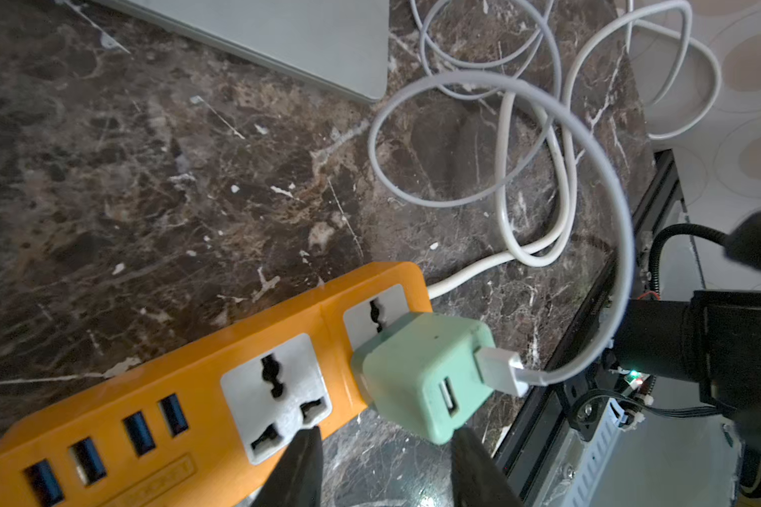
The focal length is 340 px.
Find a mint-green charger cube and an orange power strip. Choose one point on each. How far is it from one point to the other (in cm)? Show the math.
Mint-green charger cube: at (421, 372), depth ≈ 11.0 cm
Orange power strip: at (115, 450), depth ≈ 10.0 cm
Offset in the image plane ≈ 9.3 cm
Depth offset = 11.0 - 10.0 = 1.0 cm
Distance = √(offset in the image plane² + depth offset²) = √(9.3² + 1.0²) = 9.4 cm
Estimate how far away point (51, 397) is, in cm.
11.3
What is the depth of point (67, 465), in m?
0.094
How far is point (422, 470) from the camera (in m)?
0.201
